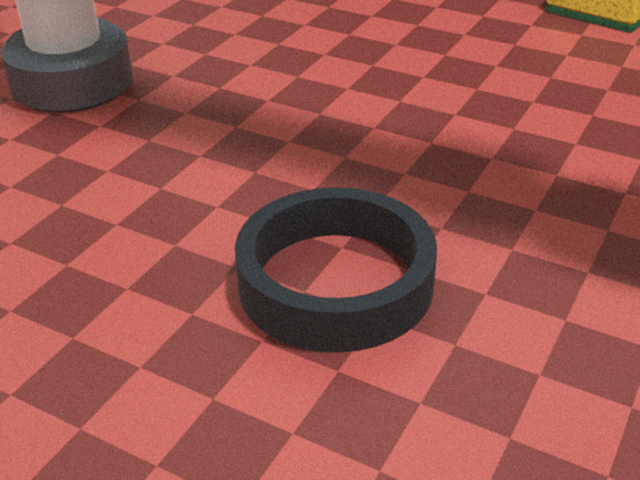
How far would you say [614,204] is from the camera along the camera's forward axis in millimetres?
463

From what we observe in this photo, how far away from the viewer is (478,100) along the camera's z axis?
0.56 m

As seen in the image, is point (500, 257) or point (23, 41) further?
point (23, 41)

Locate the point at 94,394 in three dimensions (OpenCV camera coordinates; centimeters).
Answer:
(-9.5, 6.5, 36.0)

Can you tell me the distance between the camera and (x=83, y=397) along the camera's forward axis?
0.36m

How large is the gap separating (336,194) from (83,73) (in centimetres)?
20.6

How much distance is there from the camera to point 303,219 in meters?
0.43

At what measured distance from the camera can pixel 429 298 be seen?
39.6cm

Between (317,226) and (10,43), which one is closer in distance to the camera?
(317,226)

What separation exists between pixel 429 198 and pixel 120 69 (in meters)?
0.23

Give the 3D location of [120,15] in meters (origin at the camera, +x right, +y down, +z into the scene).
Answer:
(-0.158, -0.178, 0.677)

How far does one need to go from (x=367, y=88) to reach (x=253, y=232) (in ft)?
0.66

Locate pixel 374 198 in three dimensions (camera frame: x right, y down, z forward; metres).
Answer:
(0.027, -0.021, 0.429)

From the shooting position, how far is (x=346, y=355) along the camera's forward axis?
1.234 feet

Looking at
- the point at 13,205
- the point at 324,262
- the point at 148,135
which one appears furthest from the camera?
the point at 148,135

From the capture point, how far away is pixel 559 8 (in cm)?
66.0

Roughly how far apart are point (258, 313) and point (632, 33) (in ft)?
1.33

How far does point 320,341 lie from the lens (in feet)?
1.23

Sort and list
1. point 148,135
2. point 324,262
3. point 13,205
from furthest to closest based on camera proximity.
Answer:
point 148,135, point 13,205, point 324,262

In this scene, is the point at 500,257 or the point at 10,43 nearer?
the point at 500,257

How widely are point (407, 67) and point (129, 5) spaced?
0.25 metres

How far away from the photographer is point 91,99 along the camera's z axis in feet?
1.80
